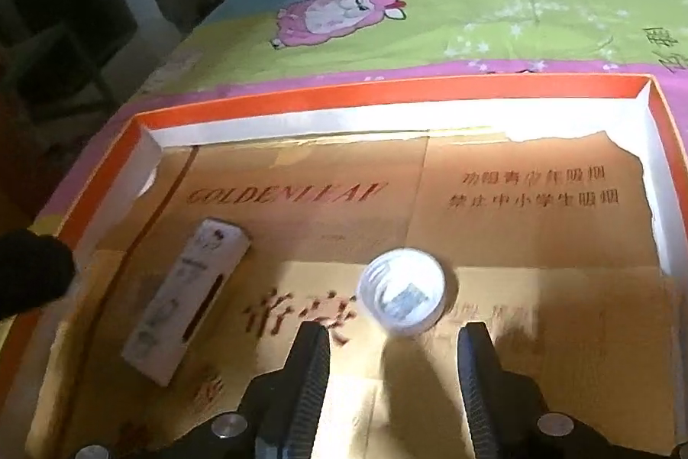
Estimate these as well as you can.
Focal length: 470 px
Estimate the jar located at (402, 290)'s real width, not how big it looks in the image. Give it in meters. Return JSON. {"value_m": 0.032}
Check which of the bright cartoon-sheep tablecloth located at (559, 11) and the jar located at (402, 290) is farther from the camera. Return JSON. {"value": "bright cartoon-sheep tablecloth"}
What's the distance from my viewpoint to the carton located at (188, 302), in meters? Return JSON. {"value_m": 0.179}
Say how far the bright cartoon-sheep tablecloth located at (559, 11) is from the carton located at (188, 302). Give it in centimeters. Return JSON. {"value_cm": 30.1}
